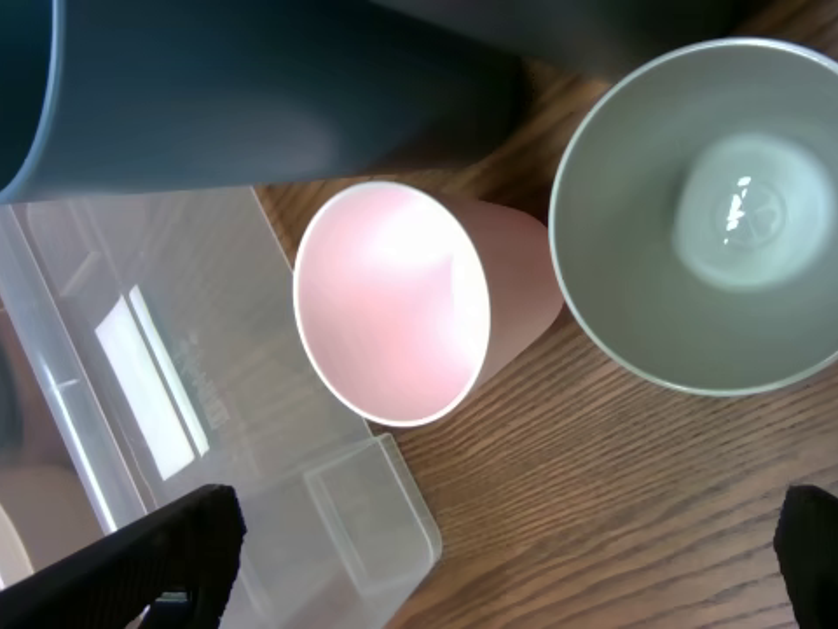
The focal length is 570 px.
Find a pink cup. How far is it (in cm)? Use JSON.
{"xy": [426, 290], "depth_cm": 22.4}
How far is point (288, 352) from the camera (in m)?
0.318
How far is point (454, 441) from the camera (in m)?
0.273
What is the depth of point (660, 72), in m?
0.126
